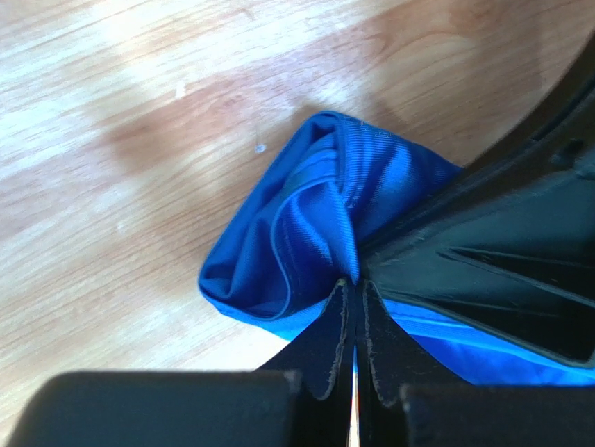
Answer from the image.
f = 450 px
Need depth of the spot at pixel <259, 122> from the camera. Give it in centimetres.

The spot at pixel <259, 122> sits 13.8 centimetres from the camera.

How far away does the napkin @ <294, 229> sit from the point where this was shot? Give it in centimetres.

The distance from the camera to the napkin @ <294, 229> is 12.9 centimetres.

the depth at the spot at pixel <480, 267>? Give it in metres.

The camera is separated from the spot at pixel <480, 267> by 0.127 metres.

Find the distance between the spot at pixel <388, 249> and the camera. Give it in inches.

Relative to the camera, the spot at pixel <388, 249> sits at a depth of 5.2 inches.

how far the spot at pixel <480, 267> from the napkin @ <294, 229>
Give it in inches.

A string stretched from the spot at pixel <480, 267> to the napkin @ <294, 229> would measure 2.2 inches.

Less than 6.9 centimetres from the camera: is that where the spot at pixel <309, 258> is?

no

